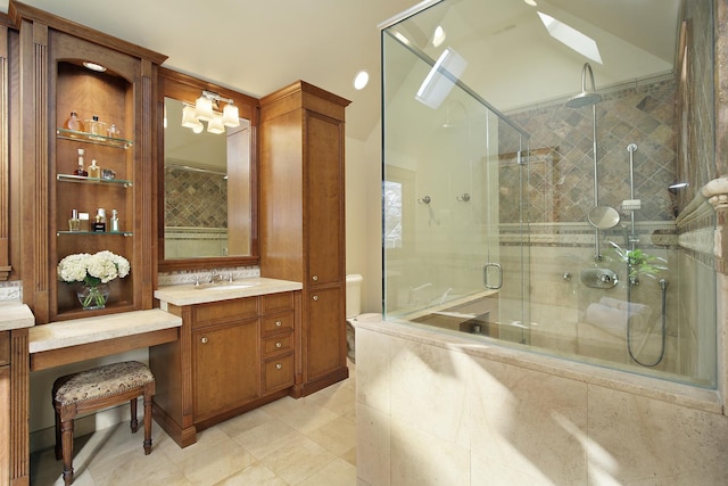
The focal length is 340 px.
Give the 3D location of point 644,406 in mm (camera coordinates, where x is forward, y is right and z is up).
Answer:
(930, 764, -447)

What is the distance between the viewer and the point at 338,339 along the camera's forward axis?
3.08 metres

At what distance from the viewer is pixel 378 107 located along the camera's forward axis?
4152 millimetres

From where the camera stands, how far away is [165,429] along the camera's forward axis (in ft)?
7.41

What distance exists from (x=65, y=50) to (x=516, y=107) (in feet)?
9.95

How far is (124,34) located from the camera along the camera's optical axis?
227 cm

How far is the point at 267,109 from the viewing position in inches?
120

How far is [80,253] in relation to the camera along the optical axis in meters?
2.20

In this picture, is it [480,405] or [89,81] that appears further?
[89,81]

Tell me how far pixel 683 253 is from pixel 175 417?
2834 millimetres

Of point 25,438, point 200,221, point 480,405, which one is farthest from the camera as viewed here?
point 200,221

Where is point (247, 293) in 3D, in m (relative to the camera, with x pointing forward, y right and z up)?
(2.40, -0.82, -0.35)

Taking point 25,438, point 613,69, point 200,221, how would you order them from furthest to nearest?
point 200,221 → point 613,69 → point 25,438

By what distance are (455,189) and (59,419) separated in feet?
8.79

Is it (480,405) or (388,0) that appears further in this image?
(388,0)

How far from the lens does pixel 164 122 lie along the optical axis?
8.49ft

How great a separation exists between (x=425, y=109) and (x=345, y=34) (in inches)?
62.9

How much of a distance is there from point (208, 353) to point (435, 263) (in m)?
1.58

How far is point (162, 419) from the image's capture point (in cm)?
231

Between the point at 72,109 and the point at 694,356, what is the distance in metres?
3.29

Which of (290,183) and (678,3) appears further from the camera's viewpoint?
(290,183)

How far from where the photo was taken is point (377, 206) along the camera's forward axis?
438 cm

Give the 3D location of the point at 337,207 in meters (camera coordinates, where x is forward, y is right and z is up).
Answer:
(3.06, -0.24, 0.32)
